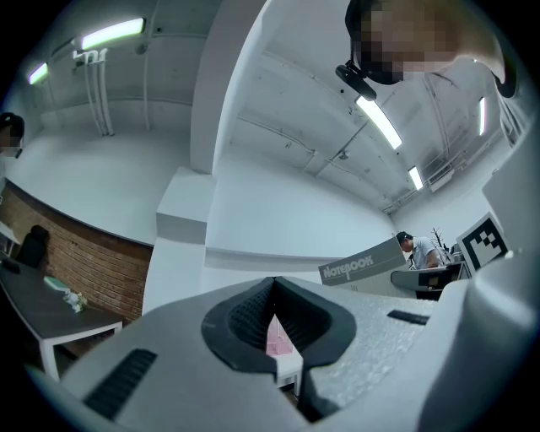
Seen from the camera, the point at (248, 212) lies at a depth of 136.3 centimetres.
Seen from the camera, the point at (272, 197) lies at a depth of 163.1 centimetres.
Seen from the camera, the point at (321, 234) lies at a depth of 167.9 centimetres.
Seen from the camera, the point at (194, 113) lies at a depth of 67.6 centimetres.
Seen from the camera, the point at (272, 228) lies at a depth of 138.9 centimetres.
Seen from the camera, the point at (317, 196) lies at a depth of 212.4 centimetres.
